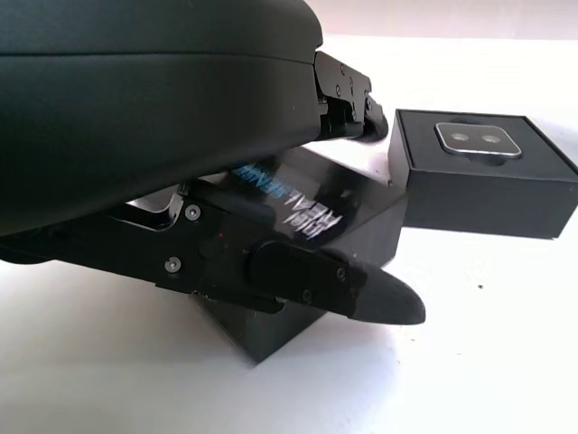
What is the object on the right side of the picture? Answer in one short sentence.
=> It is an open black box with a small silver-rimmed device sitting in its top.
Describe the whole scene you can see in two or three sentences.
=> A black gripper reaches in from the left, with a black box piece bearing white and blue lettering between its fingers. To the right, another black box sits on a white surface with a silver-edged device in its top. The background is plain and bright.
Point <325, 371> or point <458, 202>, farther from camera?
=> point <458, 202>
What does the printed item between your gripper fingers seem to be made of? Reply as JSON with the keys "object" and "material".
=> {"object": "printed black box piece", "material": "cardboard"}
Is point <459, 151> nearer than 300 mm to the camera or not? (yes/no)
=> yes
Looking at this photo, is point <241, 401> or the box at <488, 190> farther from where the picture was taken?
=> the box at <488, 190>
At what distance from the camera does point <259, 404> appear?
=> 124 mm
